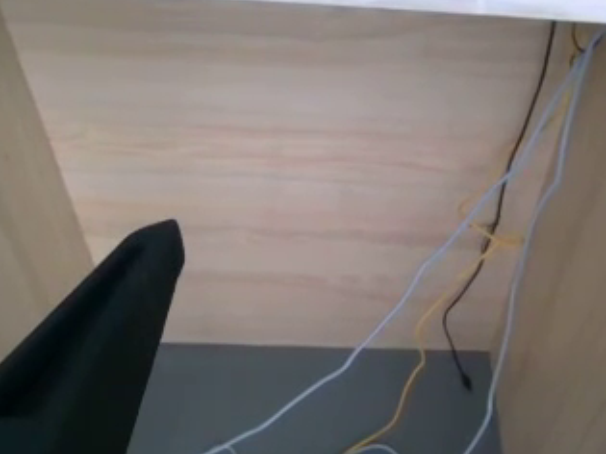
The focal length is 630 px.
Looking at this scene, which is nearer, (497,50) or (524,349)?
(497,50)

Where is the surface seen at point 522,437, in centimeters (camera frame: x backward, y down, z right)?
(-105.1, 35.9, 37.4)

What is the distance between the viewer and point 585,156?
82.9 centimetres

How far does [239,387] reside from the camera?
1.275 meters

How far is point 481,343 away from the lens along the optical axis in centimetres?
126.9

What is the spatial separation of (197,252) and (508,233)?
54.1cm

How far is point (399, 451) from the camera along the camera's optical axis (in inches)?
45.96

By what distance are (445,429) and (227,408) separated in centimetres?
41.4

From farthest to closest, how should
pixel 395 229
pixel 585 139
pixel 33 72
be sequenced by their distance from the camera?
pixel 395 229
pixel 33 72
pixel 585 139

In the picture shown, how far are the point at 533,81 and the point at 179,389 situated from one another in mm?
855

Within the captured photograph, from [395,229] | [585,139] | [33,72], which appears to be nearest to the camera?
[585,139]

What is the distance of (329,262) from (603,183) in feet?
1.707

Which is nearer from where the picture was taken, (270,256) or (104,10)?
(104,10)

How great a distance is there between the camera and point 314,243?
1136 mm

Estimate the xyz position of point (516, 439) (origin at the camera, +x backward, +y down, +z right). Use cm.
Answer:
(-107.6, 37.1, 37.2)

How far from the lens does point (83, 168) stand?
106.4 centimetres

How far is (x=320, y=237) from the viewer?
1.127 metres

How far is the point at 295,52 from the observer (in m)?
0.899

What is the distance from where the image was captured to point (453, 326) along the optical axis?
1.245 meters

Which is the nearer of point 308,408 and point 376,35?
point 376,35

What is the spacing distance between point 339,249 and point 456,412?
39.9 cm

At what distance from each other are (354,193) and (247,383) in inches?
18.42

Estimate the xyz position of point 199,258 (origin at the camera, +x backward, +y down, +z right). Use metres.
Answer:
(-1.187, 0.060, -0.177)
